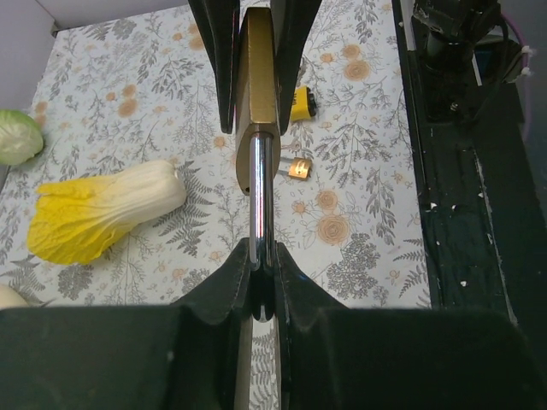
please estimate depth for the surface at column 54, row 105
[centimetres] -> About 66 centimetres.
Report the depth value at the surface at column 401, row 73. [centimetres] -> Roughly 50 centimetres from the viewpoint.
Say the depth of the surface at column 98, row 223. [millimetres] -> The surface at column 98, row 223 sits about 437 millimetres away.
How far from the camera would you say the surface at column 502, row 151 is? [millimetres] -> The camera is 420 millimetres from the surface at column 502, row 151.
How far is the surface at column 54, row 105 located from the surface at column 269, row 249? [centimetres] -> Close to 73 centimetres.
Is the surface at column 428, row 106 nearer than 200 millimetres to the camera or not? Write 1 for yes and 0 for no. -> 0
